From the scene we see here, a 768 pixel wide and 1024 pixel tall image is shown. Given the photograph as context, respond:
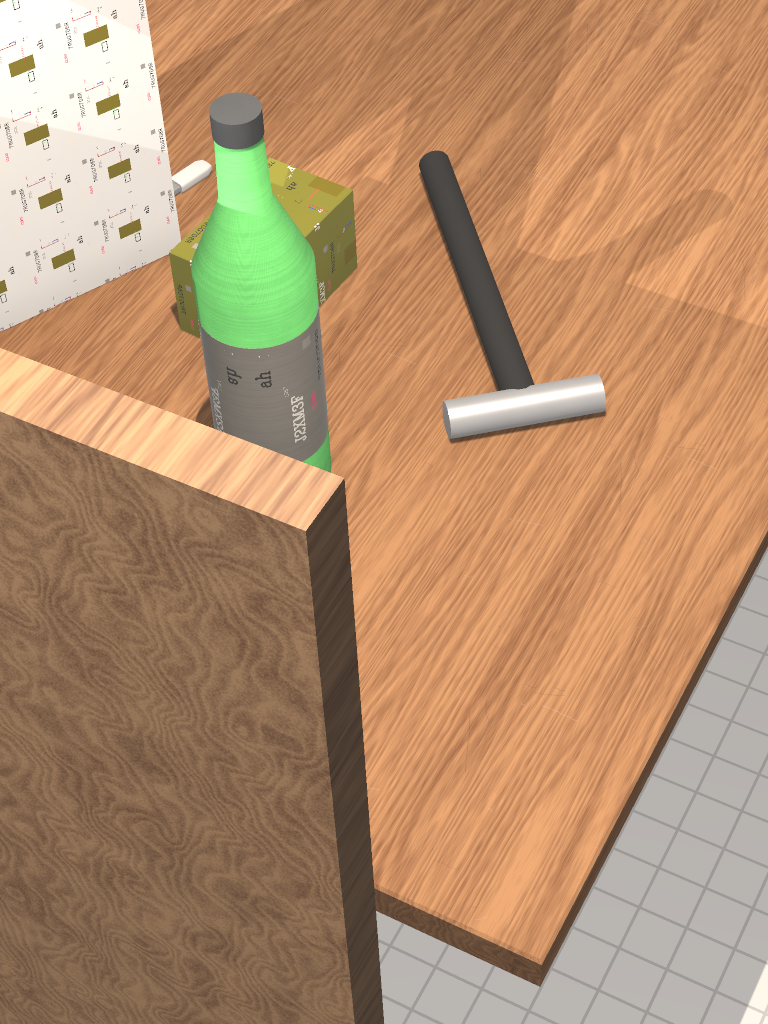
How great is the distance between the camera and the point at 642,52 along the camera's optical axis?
1576 millimetres

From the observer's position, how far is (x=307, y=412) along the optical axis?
1.194 metres

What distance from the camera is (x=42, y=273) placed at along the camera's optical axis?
1.360 meters

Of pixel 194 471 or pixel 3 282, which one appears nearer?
pixel 194 471

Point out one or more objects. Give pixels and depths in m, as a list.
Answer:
- bottle [258,300]: 1.107 m

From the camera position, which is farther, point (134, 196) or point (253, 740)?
point (134, 196)

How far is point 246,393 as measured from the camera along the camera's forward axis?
45.91 inches

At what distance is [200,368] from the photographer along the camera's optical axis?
1.340 metres

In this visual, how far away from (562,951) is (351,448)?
0.775m

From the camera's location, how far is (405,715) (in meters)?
1.135

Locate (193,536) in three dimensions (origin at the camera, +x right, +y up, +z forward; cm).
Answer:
(-5.0, -0.6, 49.0)

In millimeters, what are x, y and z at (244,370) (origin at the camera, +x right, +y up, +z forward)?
(-87, 88, 1151)

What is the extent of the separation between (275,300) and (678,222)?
0.443m

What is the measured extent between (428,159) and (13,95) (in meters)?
0.351

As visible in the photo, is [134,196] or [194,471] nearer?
[194,471]

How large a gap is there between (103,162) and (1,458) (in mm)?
857

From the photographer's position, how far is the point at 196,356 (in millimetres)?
1349

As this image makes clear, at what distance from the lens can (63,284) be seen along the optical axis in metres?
1.379
